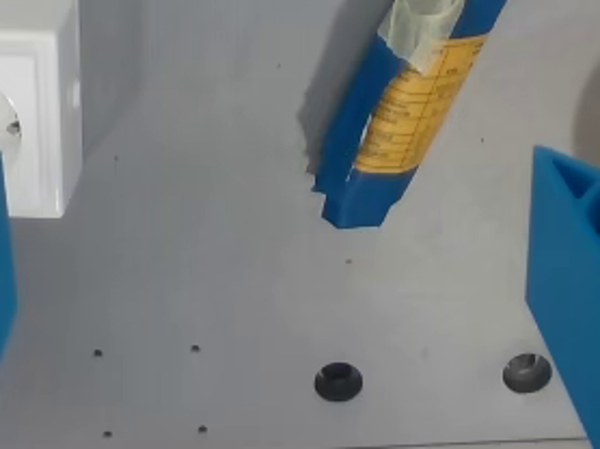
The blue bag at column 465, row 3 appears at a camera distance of 39.4 cm.
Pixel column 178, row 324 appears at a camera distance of 48.1 cm.
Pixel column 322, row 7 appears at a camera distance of 42.6 cm.
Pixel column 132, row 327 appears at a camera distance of 48.1 cm.
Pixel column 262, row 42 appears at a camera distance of 43.1 cm.
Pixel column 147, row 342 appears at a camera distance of 48.4 cm.
